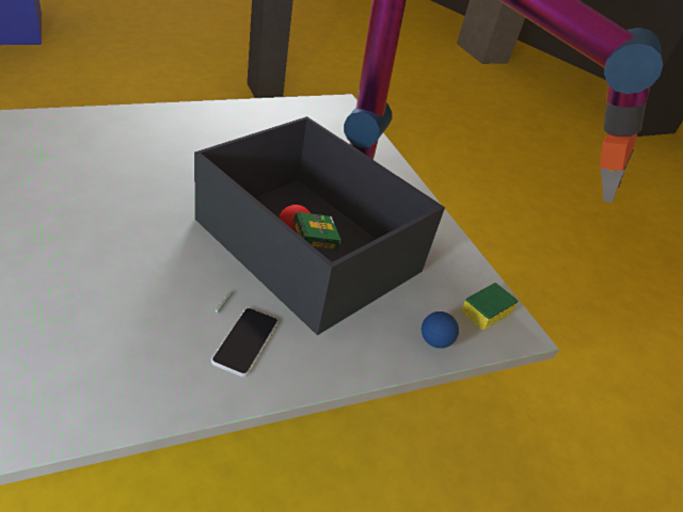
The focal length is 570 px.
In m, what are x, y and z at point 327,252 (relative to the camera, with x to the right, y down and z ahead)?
(-0.031, -0.008, 1.199)

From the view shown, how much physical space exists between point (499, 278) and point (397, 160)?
0.464 m

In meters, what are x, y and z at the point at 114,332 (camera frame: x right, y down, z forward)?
(-0.391, 0.132, 0.954)

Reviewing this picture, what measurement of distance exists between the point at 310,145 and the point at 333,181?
4.00 inches

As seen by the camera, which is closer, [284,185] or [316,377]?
[316,377]

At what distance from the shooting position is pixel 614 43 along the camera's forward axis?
97.7cm

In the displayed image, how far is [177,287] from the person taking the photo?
1.056 meters

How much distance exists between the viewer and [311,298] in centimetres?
99.5

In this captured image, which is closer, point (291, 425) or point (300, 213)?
point (300, 213)

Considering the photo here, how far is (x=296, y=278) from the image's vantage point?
1007 mm

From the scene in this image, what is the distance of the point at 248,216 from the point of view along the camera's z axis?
1.045 m

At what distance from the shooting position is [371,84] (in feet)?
3.875

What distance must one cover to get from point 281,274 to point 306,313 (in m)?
0.085

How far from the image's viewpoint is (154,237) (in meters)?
1.148

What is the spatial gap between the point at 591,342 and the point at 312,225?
4.807ft

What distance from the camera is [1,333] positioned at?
91.1 centimetres

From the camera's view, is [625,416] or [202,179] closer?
[202,179]
